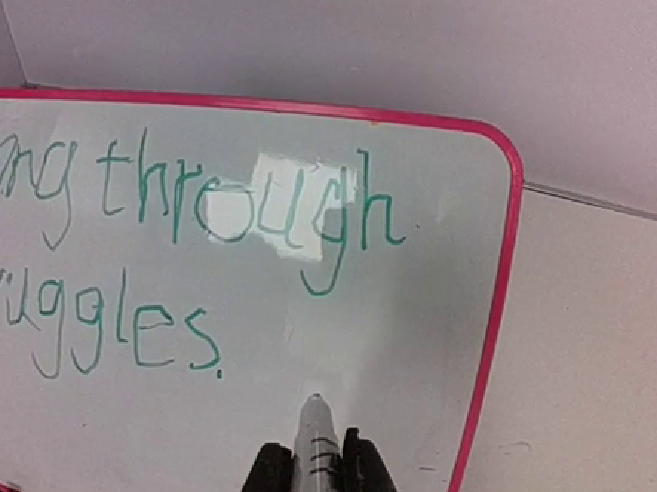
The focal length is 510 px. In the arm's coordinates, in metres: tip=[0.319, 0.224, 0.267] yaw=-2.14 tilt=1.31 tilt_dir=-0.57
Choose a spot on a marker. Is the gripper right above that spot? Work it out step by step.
Marker: at (318, 480)
Spot straight below the gripper: (325, 462)
Error right in the image ≈ 0.000 m
Error up in the image ≈ -0.009 m
Image right, in the arm's axes = (cos(yaw), sin(yaw)) = (cos(-2.14), sin(-2.14)) = (-0.539, -0.842)
Image up, in the arm's axes = (-sin(yaw), cos(yaw)) = (0.842, -0.539)
Move = error right · image right + error up · image up = 0.000 · (-0.539, -0.842) + (-0.009) · (0.842, -0.539) = (-0.008, 0.005) m
New position = tip + move = (0.319, 0.224) + (-0.008, 0.005) = (0.311, 0.229) m
Distance to move = √((-0.008)² + 0.005²) = 0.009 m
Lined up (within 0.02 m)? 0.009 < 0.02, so yes
